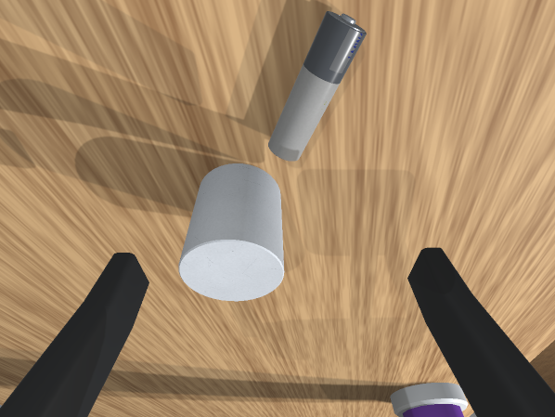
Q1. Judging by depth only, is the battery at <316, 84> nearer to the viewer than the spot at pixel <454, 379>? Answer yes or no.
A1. yes

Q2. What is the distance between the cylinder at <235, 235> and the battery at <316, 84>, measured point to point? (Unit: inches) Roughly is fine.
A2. 2 inches

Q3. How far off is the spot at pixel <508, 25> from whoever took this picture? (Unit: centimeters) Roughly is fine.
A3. 10 centimeters

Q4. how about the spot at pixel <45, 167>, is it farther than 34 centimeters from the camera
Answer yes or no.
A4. no

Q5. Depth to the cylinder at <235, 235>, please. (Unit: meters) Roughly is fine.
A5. 0.10 meters

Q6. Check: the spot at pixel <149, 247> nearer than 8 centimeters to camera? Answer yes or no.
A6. no

